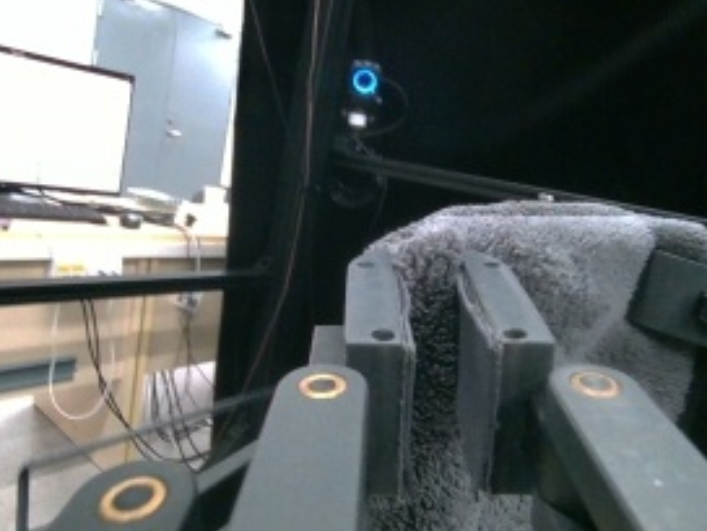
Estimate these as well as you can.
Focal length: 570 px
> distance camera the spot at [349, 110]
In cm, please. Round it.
~141 centimetres
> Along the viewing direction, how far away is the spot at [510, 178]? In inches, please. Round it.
~46 inches
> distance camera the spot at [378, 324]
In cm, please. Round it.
~8 centimetres
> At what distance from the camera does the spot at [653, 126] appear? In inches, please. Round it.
~39 inches
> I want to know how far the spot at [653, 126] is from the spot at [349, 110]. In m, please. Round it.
~0.70 metres
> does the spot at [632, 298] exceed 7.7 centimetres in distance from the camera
yep
